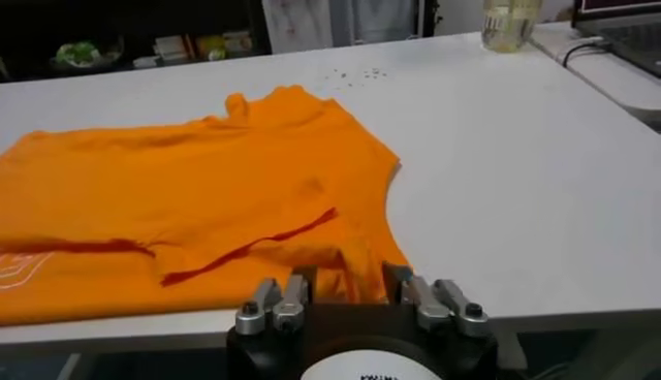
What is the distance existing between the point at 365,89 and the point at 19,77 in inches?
88.66

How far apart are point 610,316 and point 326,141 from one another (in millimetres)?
309

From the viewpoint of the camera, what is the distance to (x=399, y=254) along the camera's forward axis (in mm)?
272

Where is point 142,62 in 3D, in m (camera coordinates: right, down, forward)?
(-1.041, -0.697, 1.815)

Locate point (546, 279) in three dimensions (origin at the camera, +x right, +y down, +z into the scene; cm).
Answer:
(15.6, 6.4, 24.6)

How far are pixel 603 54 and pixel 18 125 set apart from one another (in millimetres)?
959

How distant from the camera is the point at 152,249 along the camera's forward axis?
0.984 ft

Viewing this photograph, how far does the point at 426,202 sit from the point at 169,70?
631 millimetres

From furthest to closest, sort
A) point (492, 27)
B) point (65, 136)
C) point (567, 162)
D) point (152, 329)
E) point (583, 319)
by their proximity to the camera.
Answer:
point (492, 27) > point (65, 136) > point (567, 162) > point (152, 329) > point (583, 319)

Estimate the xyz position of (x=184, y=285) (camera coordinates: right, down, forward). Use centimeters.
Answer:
(-12.1, 7.6, 27.2)

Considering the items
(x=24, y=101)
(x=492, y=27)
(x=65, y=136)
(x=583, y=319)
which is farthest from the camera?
(x=24, y=101)

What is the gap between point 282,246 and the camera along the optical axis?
0.28 m

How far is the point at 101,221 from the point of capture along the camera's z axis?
34.2 cm

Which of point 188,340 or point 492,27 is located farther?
point 492,27

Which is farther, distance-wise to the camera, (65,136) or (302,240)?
(65,136)

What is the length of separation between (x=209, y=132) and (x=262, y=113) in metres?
0.08

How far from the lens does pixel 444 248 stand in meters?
0.28

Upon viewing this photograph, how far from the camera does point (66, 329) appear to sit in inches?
10.14

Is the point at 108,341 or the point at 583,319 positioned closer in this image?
the point at 583,319

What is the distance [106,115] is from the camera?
56.2 cm

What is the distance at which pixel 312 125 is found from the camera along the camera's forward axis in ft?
1.48

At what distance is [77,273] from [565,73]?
647mm

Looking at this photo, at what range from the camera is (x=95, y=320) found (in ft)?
0.86
